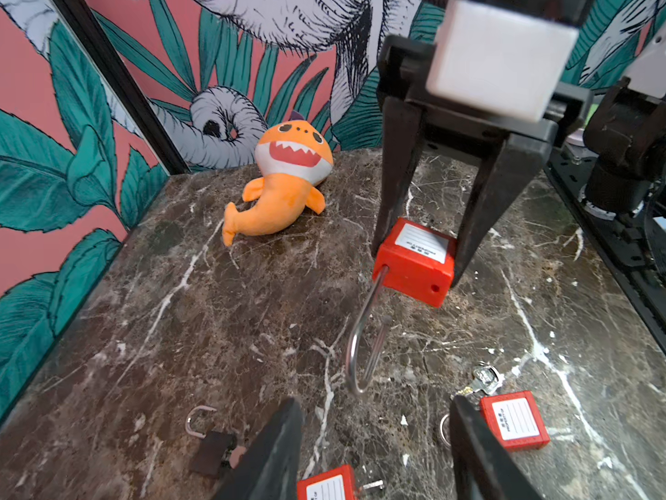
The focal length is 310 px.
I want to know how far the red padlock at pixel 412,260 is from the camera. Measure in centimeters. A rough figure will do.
15 cm
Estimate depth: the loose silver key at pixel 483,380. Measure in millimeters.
302 mm
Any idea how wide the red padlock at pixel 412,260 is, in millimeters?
38 mm
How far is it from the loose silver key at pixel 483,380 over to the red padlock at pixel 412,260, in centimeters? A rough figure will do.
21 cm
